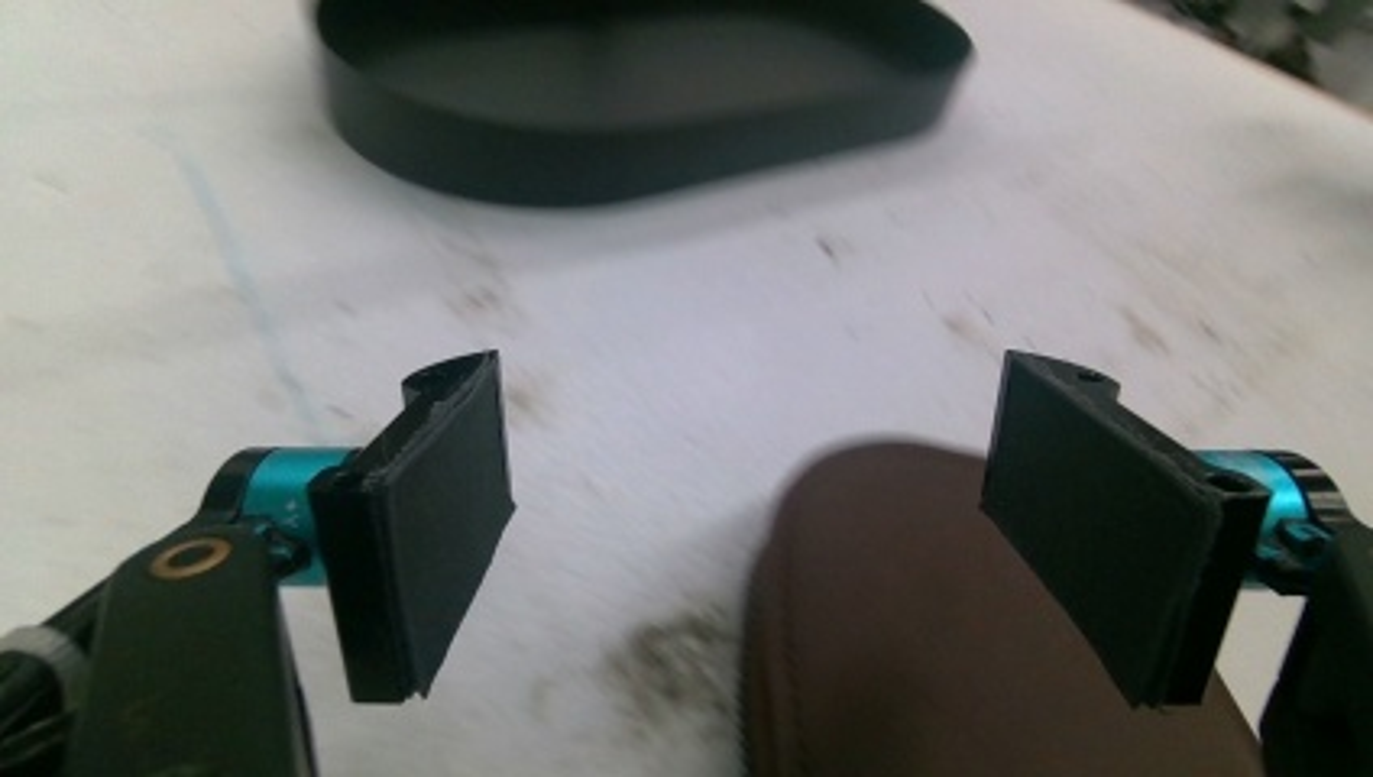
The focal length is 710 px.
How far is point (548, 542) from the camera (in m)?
0.151
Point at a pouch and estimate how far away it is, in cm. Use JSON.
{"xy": [956, 645], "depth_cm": 13.2}
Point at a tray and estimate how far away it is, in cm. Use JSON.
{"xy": [629, 89], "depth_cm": 29.8}
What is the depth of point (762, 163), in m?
0.266
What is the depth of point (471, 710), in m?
0.126
